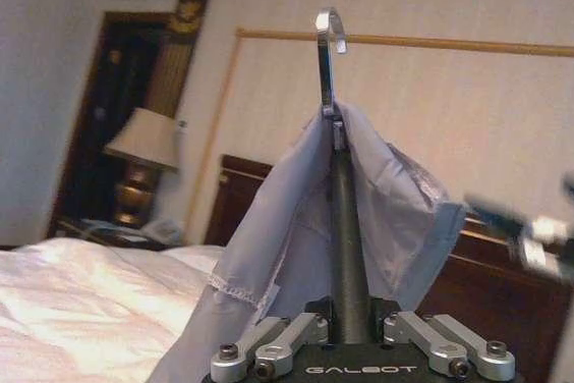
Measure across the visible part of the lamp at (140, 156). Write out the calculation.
Physical span ≈ 58.6 cm
Edge pixels: (117, 198), (164, 116)
Span in pixels = √((164 - 117)² + (198 - 116)²) = 95 px
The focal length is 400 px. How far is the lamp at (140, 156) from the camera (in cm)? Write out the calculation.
Depth = focal length · physical span / span in pixels = 400 · 58.6 / 95 = 246.7 cm
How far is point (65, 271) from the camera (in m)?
1.384
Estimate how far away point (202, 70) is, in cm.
270.0
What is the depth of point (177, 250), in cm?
199.3
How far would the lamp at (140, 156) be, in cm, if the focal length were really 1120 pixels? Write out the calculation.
Depth = focal length · physical span / span in pixels = 1120 · 58.6 / 95 = 690.9 cm
